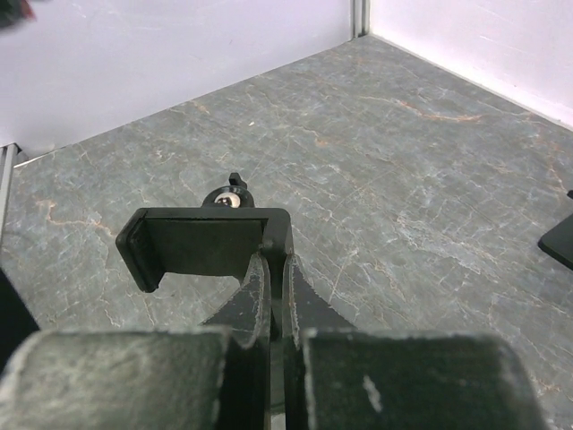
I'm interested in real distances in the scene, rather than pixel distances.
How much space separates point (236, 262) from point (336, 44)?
733 mm

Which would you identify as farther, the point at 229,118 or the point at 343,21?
the point at 343,21

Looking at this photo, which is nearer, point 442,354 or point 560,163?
point 442,354

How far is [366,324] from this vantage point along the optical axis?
30.7cm

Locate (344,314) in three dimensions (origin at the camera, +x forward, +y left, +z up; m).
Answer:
(0.316, -0.054, -0.090)

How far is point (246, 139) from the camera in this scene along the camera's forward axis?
0.52 metres

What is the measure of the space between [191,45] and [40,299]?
0.49m

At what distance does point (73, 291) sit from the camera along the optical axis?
0.38 metres

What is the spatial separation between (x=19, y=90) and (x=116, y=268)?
411 mm

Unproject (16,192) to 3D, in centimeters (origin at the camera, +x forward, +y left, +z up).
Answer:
(52.0, 40.3, 3.5)

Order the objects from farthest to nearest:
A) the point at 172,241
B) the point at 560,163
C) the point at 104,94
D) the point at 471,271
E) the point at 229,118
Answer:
1. the point at 104,94
2. the point at 229,118
3. the point at 560,163
4. the point at 471,271
5. the point at 172,241

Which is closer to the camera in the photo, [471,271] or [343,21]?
[471,271]

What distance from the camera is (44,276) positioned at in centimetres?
40.0

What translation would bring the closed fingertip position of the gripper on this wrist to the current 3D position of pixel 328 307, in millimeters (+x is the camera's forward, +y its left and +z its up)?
(-57, -13, -3)

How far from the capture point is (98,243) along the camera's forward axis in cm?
42.3

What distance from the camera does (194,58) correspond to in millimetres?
660

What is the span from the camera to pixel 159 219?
163 millimetres

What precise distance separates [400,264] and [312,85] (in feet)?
1.26

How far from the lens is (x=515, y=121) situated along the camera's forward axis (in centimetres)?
46.2

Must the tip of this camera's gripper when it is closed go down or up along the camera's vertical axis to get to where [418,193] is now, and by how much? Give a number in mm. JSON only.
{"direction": "up", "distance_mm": 46}

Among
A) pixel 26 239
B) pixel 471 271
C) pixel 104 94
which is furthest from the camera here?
pixel 104 94

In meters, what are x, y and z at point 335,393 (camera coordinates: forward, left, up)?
(0.031, -0.004, -0.016)

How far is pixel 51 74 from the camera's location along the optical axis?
1.903ft

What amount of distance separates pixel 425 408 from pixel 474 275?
33.9cm

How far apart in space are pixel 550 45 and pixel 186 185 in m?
0.51

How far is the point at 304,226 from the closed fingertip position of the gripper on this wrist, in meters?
0.24

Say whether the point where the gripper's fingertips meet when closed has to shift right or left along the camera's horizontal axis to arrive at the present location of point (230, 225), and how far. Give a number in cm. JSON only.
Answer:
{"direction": "left", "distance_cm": 2.2}
